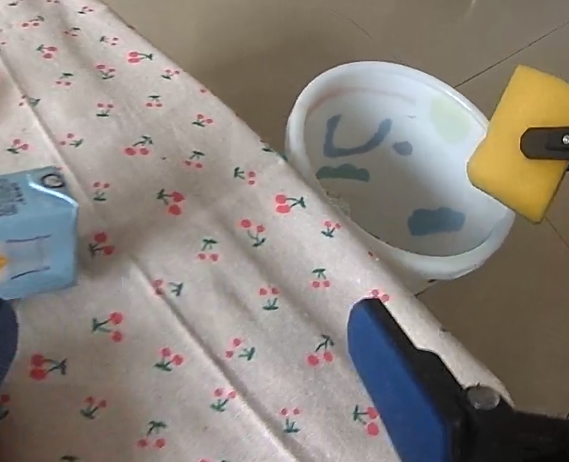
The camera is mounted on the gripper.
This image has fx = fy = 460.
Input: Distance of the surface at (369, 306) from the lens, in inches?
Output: The depth is 4.4 in.
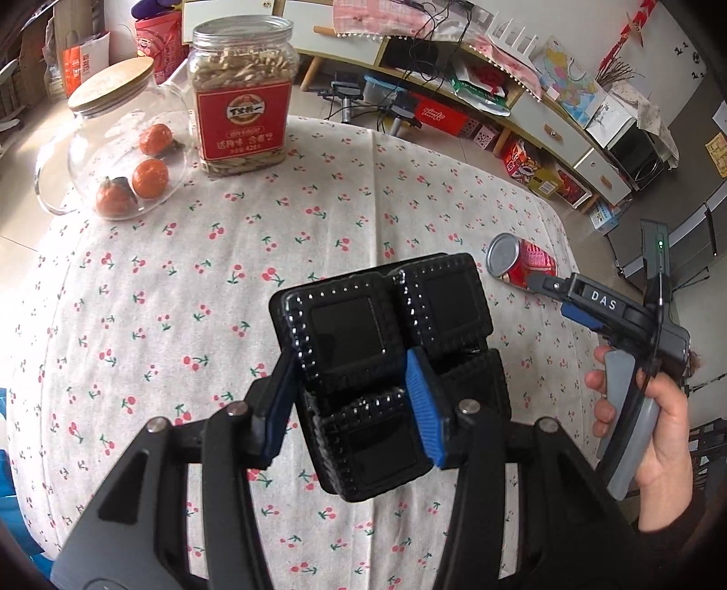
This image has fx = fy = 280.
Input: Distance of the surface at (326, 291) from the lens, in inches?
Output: The depth is 4.6 in.
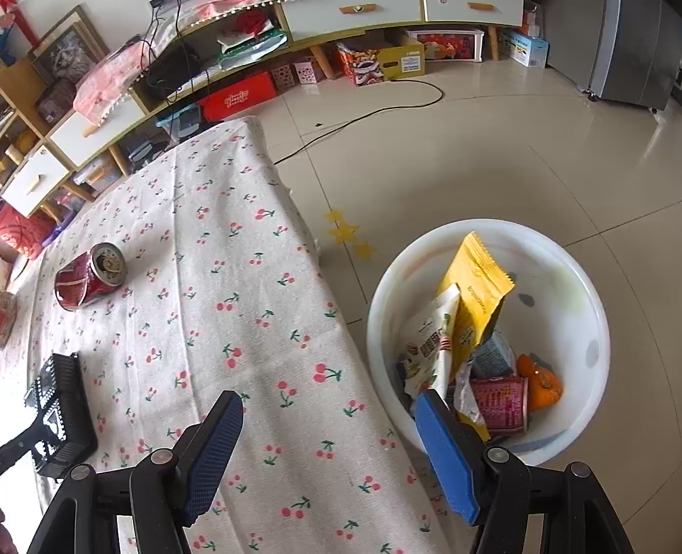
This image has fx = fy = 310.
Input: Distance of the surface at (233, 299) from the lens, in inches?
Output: The depth is 8.6 in.
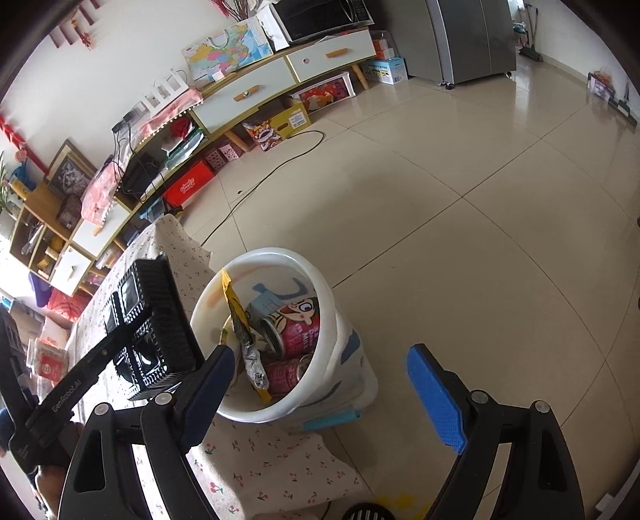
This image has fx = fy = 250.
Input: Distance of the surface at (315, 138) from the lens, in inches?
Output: The depth is 36.7 in.
